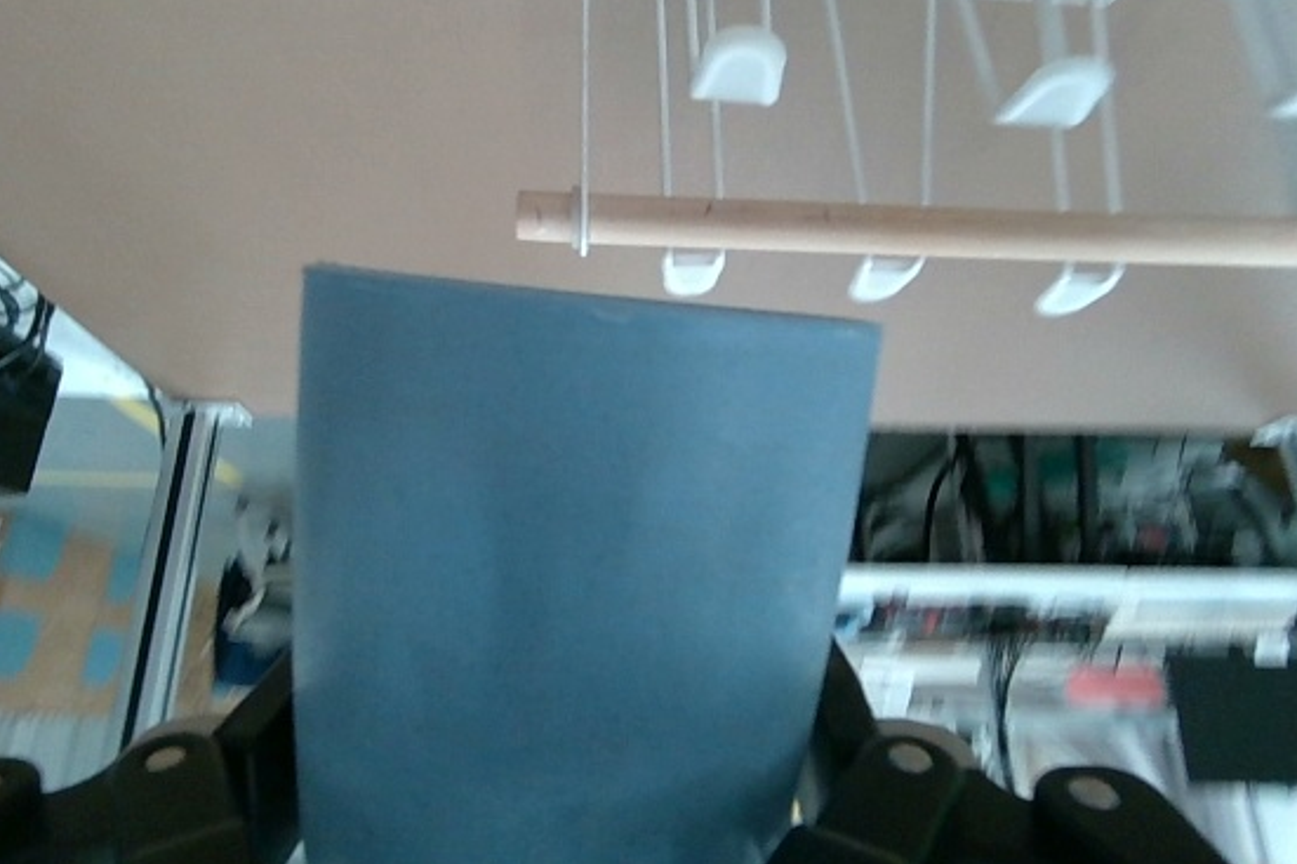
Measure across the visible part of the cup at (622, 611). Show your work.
Actual span ≈ 7.1 cm
Edge pixels: (296, 577), (832, 634)
Apparent span = √((832 − 296)² + (634 − 577)²) = 539 px
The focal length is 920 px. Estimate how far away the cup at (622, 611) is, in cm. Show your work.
Depth = focal length × actual span ÷ apparent span = 920 × 7.1 ÷ 539 = 12.1 cm
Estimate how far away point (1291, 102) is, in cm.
22.8
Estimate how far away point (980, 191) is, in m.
0.548
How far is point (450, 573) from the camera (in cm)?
11.1
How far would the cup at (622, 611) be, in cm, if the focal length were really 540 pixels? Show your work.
Depth = focal length × actual span ÷ apparent span = 540 × 7.1 ÷ 539 = 7.1 cm
